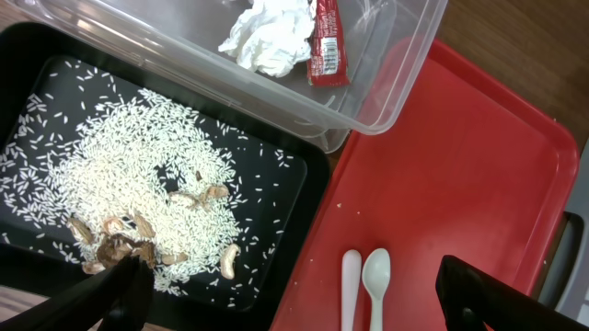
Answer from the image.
What's the approach-axis offset to the red-and-white wrapper located at (328, 61) from the fingertips? 0.224 meters
Based on this wrist cam shot, is the red-and-white wrapper located at (328, 61) left of where the TCP is now? Write 1 for yes and 0 for no. 0
Determine the lateral and vertical displacement of the end effector required to align it with the white tissue located at (267, 42) in the gripper frame. left 0.024 meters, up 0.055 meters
Question for the scene: gripper goes 0.1 meters ahead in its facing direction — is the white tissue located at (267, 42) still beyond it? Write 1 for yes and 0 for no. 1
